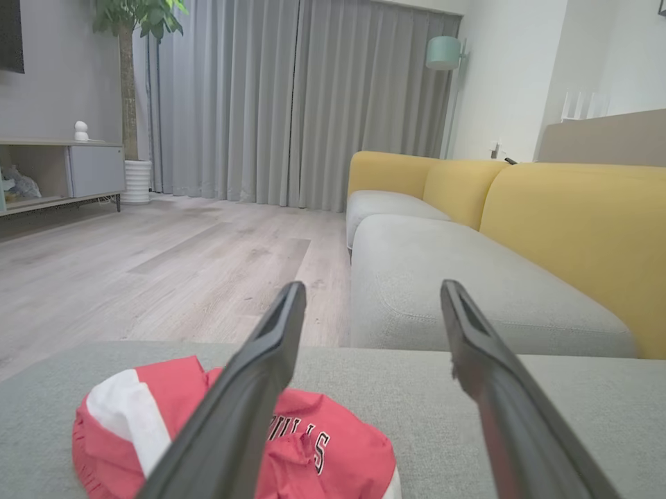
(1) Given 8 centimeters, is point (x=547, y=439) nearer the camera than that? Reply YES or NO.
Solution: YES
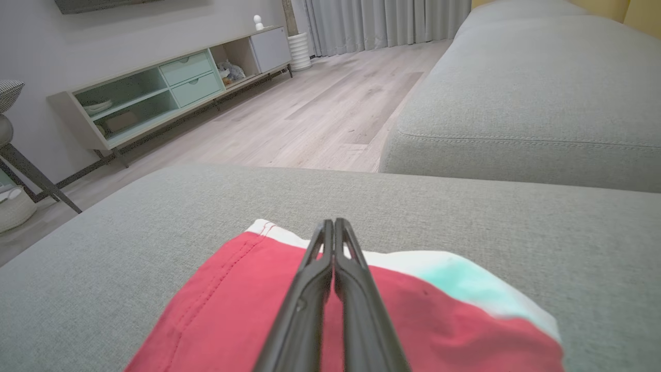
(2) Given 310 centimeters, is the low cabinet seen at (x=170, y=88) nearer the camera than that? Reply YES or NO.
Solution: YES
